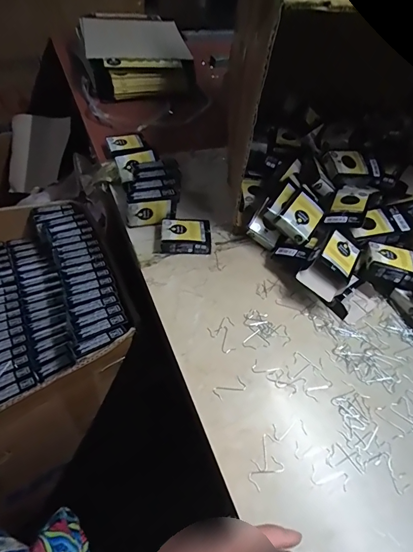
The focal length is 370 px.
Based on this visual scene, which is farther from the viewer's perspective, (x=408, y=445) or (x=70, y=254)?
(x=70, y=254)

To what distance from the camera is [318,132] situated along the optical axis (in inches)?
25.77

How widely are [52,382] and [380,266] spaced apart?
1.436 feet

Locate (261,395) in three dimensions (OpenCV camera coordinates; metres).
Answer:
(0.061, 0.132, 0.406)

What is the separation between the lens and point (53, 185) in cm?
100.2

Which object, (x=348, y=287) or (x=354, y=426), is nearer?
(x=354, y=426)

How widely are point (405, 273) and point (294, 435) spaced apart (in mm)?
262

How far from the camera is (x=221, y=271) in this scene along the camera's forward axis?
0.522 m

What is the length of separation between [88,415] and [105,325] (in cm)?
14.7

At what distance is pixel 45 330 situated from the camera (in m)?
0.565

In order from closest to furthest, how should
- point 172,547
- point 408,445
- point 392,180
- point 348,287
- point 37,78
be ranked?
point 172,547
point 408,445
point 348,287
point 392,180
point 37,78

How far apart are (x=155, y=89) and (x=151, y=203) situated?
436 millimetres

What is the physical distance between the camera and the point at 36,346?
1.778 feet

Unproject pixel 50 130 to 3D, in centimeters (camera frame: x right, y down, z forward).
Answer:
(-46.5, -43.3, 109.9)

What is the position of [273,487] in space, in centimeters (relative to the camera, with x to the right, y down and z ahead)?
(6.2, 19.7, 34.4)

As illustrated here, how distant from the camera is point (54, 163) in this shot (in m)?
1.011

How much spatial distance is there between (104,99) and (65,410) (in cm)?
70.1

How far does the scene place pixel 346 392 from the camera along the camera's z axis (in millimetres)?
414

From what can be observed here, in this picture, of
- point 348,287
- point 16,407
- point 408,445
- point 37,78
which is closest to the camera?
point 408,445

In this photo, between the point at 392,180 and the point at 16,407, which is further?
the point at 392,180

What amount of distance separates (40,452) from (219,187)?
0.494m

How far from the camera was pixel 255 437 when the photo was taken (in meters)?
0.374

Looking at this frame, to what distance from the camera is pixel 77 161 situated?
97.2 centimetres
